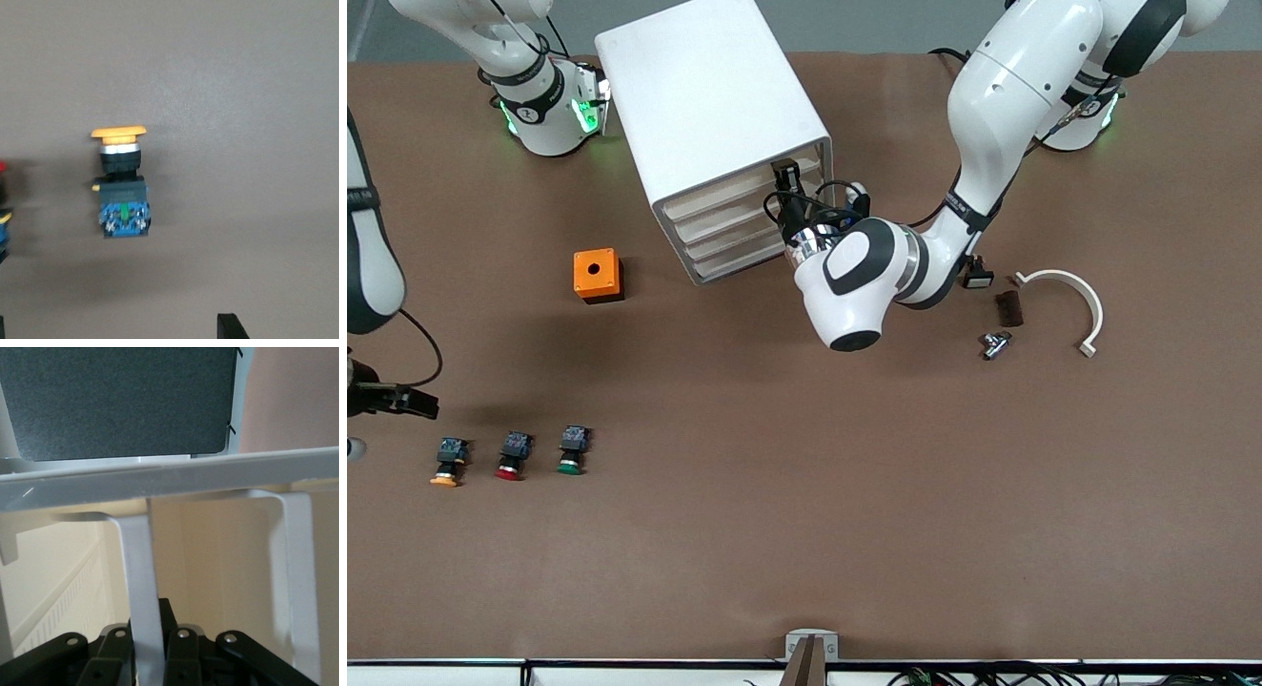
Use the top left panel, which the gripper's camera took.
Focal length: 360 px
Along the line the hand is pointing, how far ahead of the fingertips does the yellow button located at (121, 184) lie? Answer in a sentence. The axial distance from the jaws to the yellow button located at (121, 184) is 4.1 inches.
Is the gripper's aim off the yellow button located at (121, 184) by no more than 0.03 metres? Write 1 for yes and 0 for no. 0
